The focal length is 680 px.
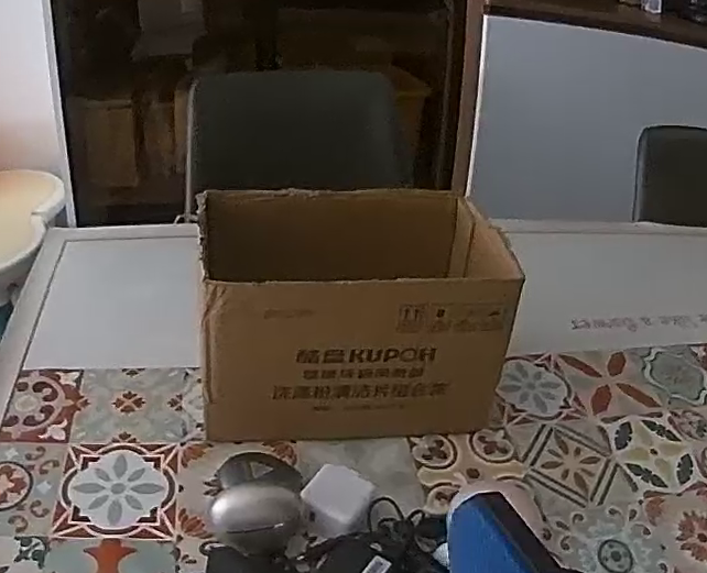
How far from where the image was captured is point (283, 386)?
48.3 cm

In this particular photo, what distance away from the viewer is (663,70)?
4.306 feet

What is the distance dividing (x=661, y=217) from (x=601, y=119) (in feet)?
1.446

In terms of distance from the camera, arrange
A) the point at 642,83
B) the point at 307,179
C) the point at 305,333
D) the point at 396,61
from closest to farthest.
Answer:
the point at 305,333 → the point at 307,179 → the point at 642,83 → the point at 396,61

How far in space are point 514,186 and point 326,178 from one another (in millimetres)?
465

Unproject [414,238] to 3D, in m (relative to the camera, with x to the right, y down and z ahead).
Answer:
(0.055, -0.042, 0.599)

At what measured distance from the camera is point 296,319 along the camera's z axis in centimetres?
45.1

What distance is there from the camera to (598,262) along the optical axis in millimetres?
842

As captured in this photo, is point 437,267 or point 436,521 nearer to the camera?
point 436,521

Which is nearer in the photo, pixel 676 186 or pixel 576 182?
pixel 676 186

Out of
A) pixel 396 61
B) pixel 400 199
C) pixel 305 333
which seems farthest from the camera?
pixel 396 61

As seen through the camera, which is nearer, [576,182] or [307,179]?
[307,179]

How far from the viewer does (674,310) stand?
75.7 cm

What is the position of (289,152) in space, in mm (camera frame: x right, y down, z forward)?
(-102, -222, 1107)

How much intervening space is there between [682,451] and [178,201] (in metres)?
1.214

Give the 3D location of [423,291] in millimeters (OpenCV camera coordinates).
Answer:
(48, 4, 457)

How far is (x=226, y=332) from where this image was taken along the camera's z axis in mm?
447

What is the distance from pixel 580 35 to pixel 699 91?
1.149 ft

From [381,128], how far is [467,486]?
77.4 centimetres

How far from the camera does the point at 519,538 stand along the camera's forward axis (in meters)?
0.097

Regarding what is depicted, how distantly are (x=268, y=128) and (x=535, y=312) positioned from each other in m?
0.574

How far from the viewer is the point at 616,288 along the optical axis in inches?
31.14

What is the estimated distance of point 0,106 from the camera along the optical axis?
1.505 metres
